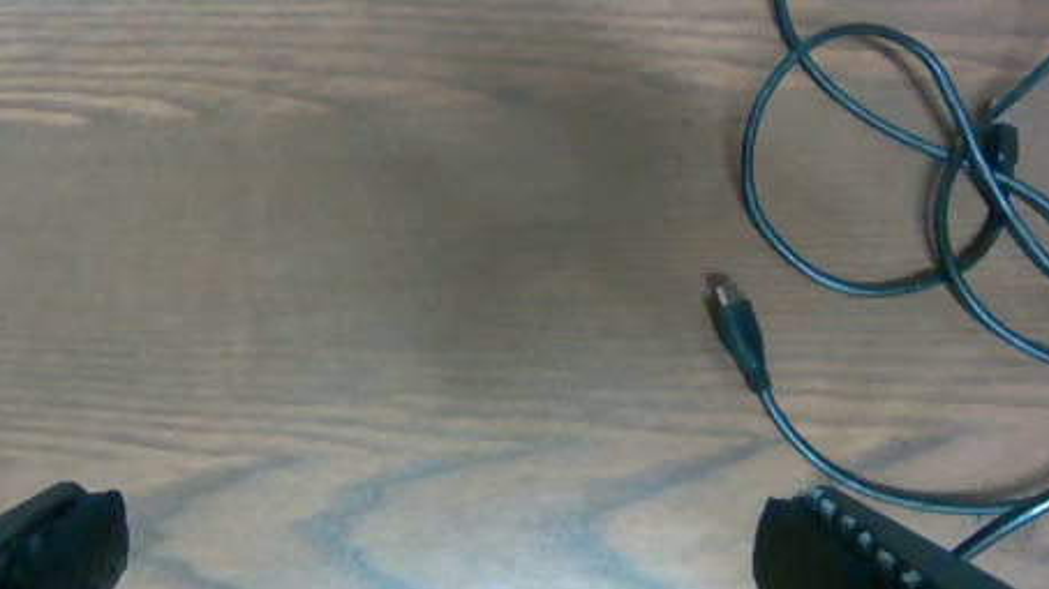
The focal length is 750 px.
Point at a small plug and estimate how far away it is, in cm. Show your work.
Location: (731, 310)
Edges: (716, 276), (762, 389)
Size in the image = √((762 − 716)² + (389 − 276)²) = 122 px
Physical size ≈ 5.8 cm
Depth = focal length × physical size / size in the image = 750 × 5.8 / 122 = 35.7 cm
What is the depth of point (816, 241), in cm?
36.7
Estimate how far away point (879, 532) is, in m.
0.082
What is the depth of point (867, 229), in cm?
36.7
